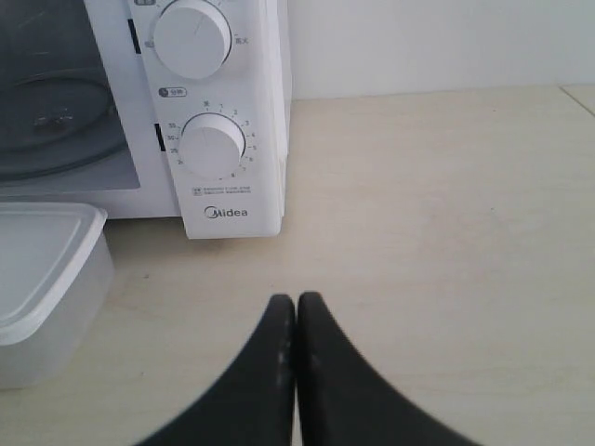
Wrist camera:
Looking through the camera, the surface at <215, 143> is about 12.7 inches away.
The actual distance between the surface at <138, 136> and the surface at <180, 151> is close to 2.2 inches.
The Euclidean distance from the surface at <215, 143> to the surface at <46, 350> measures 6.9 inches.
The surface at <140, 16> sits 11.2 inches from the camera.
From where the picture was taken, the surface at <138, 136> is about 14.2 inches away.
